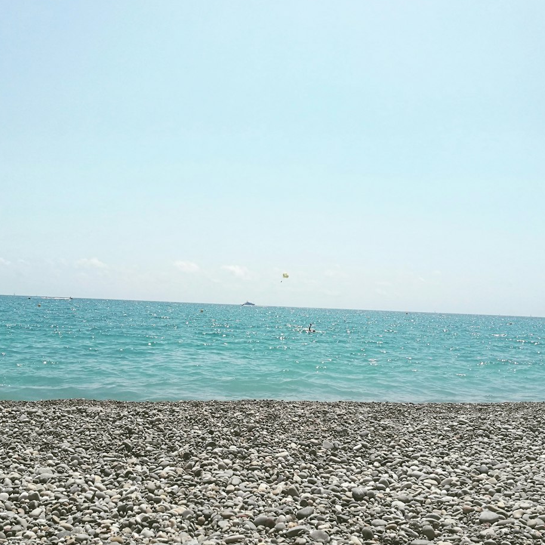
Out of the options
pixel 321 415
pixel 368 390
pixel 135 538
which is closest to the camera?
pixel 135 538

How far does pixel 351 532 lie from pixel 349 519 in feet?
0.95

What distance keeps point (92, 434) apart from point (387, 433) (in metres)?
6.16

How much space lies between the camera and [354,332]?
210ft

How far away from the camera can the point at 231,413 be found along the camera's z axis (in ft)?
34.9

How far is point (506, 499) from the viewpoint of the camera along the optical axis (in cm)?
658

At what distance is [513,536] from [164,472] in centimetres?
501

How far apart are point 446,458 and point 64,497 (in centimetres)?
653

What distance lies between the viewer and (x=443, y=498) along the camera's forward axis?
21.6 feet

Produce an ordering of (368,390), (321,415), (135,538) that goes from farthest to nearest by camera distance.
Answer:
(368,390)
(321,415)
(135,538)

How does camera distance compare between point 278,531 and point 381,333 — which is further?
point 381,333

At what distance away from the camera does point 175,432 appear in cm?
907

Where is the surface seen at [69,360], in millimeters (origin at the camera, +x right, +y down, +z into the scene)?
(-10803, 4704, 23460)

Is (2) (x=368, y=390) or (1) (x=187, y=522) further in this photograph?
(2) (x=368, y=390)

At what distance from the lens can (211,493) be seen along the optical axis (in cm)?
650

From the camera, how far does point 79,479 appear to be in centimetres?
678

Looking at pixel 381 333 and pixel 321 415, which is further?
pixel 381 333

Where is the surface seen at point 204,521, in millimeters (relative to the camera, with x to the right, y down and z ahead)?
(-895, 3284, 5797)

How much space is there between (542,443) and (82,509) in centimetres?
919

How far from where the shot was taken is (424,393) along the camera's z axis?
18941 millimetres

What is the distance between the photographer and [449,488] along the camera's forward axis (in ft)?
22.9

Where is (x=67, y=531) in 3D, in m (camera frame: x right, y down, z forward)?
(-2.53, 3.21, 5.41)

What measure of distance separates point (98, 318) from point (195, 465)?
6817cm
